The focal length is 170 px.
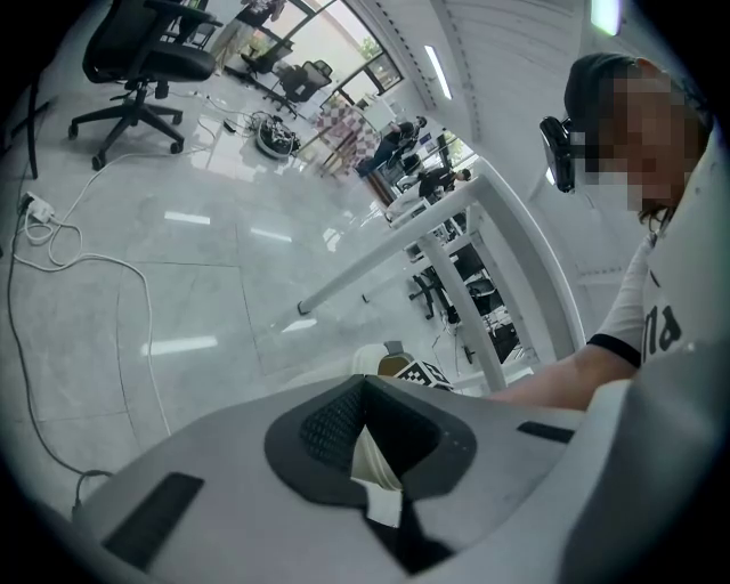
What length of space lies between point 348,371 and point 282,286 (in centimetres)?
54.3

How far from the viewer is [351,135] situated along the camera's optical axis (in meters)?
1.43

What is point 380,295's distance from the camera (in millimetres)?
1375

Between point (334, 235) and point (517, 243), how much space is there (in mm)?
1172

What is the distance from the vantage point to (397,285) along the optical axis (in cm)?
178.8

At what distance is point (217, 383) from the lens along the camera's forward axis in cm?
36.1

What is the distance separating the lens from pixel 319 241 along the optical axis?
1090mm

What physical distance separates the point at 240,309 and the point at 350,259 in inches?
35.11

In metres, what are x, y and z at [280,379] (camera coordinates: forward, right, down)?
(0.512, -0.283, 0.299)

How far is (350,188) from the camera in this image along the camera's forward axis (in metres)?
2.34

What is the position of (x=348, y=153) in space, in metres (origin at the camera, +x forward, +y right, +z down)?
(1.653, -0.172, -1.578)

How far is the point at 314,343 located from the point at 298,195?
108.0cm

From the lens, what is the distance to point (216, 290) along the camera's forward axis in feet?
1.56

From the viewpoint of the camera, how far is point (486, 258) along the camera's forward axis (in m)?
0.77

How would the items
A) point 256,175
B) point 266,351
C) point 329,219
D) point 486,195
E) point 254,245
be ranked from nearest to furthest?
point 486,195 < point 266,351 < point 254,245 < point 256,175 < point 329,219

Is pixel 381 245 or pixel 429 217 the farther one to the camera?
pixel 381 245

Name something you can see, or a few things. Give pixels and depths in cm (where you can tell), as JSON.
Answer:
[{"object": "bin", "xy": [372, 361], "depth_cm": 30.9}, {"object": "office chair", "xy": [143, 51]}]

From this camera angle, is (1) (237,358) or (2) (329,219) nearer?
(1) (237,358)
